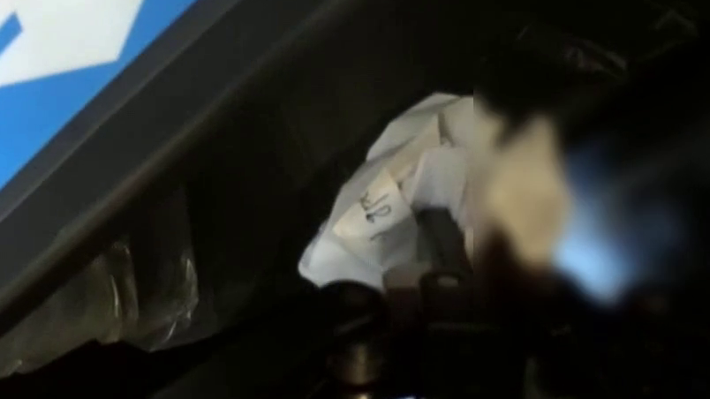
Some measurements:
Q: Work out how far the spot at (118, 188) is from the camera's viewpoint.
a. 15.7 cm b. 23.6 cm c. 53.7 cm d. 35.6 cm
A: a.
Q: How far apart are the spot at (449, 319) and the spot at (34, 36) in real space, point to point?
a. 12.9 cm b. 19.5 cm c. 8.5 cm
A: a.
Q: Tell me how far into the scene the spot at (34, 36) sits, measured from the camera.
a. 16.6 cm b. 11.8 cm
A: a.
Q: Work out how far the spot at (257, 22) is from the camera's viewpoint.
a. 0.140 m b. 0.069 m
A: a.
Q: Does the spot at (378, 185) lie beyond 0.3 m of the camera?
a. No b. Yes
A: a.
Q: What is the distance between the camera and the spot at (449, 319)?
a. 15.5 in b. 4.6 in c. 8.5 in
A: b.
